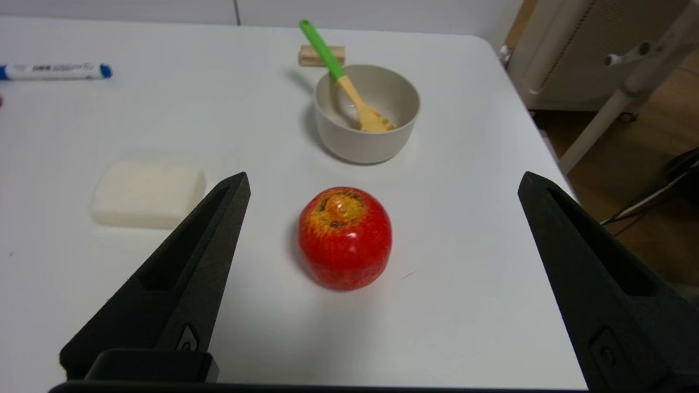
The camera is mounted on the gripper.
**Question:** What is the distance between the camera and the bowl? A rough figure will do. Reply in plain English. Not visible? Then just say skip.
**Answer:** Relative to the camera, the bowl sits at a depth of 36 cm.

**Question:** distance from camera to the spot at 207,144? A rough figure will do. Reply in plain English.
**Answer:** In camera coordinates, the spot at 207,144 has a depth of 39 cm.

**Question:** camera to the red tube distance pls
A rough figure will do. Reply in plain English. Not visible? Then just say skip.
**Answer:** skip

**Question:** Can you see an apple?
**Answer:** Yes.

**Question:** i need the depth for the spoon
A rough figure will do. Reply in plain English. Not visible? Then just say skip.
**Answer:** The camera is separated from the spoon by 39 cm.

